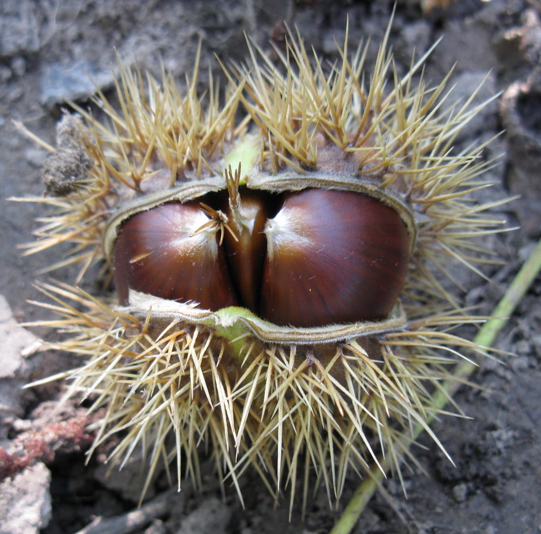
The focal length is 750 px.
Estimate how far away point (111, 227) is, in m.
0.136
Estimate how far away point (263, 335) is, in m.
0.122
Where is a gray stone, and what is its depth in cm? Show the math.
Location: (72, 81)
Opposite edges: (41, 88), (112, 73)
Apparent size = sqrt((112 - 41)^2 + (88 - 73)^2) = 73 px
Real size ≈ 1.6 cm
Distance from the camera = focal length * real size / apparent size = 750 * 1.6 / 73 = 16.4 cm
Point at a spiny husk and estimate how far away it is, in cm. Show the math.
Location: (249, 366)
Opposite edges: (180, 477), (387, 34)
Apparent size = sqrt((387 - 180)^2 + (477 - 34)^2) = 489 px
Real size ≈ 8.5 cm
Distance from the camera = focal length * real size / apparent size = 750 * 8.5 / 489 = 13.0 cm
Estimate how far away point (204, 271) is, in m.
0.122
